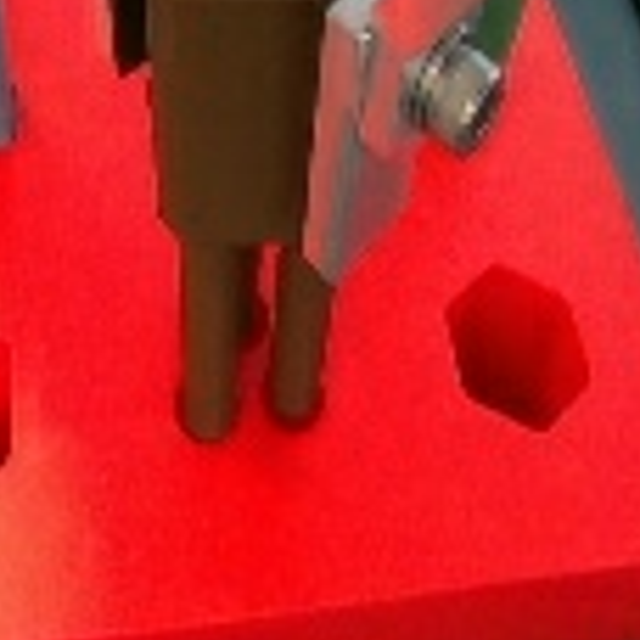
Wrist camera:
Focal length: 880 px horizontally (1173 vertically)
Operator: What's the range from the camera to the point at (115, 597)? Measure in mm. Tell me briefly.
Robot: I'd estimate 178 millimeters.
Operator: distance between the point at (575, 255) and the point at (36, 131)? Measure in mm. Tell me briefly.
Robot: Straight line: 144 millimeters.
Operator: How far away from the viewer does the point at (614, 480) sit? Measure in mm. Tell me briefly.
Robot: Looks like 210 millimeters.
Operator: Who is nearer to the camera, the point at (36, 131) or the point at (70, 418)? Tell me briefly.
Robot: The point at (70, 418), it seems.
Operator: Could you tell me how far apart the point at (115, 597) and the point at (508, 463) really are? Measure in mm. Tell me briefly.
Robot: Looks like 91 millimeters.
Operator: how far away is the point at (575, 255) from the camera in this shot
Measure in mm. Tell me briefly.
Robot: It's roughly 237 millimeters from the lens.
